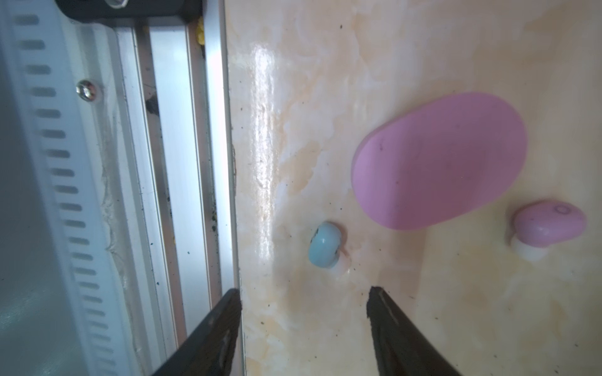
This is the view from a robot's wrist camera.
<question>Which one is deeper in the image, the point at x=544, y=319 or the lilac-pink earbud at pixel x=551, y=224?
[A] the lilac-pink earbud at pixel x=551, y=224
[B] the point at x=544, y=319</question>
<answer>[B] the point at x=544, y=319</answer>
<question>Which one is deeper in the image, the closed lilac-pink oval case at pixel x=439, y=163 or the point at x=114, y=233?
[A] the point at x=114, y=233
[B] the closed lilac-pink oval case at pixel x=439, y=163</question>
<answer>[A] the point at x=114, y=233</answer>
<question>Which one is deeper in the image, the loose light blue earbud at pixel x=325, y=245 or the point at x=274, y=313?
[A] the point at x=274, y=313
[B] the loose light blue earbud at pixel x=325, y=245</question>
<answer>[A] the point at x=274, y=313</answer>
